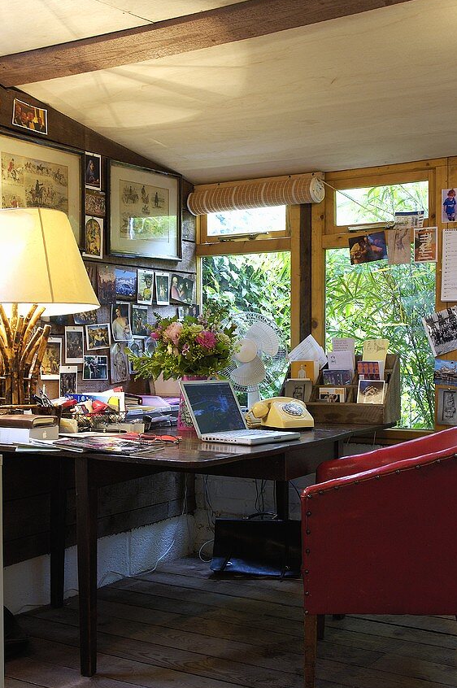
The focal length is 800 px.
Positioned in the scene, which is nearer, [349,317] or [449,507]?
[449,507]

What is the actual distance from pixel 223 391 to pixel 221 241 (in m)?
1.35

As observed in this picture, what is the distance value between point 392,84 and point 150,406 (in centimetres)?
172

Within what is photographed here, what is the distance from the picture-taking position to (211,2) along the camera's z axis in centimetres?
265

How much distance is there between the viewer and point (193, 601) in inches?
137

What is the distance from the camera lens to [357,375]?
12.5ft

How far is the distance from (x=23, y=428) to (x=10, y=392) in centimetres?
31

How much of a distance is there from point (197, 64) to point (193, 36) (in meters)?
0.33

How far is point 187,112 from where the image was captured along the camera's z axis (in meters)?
3.54

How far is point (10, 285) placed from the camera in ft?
9.32

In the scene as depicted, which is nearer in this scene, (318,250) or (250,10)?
(250,10)

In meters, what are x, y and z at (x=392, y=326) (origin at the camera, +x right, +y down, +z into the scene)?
(0.81, -0.09, 3.92)

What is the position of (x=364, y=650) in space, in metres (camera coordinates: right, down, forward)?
(0.50, 1.13, 2.90)

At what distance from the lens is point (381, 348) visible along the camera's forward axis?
147 inches

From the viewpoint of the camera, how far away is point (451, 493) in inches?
95.2

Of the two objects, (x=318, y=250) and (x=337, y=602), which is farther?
(x=318, y=250)

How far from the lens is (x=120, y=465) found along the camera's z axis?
2.72 meters

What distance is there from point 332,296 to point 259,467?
155 centimetres

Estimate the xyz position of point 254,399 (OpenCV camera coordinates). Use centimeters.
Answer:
(13, 28, 394)

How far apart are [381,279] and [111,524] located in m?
1.77

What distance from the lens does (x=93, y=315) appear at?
3728 mm
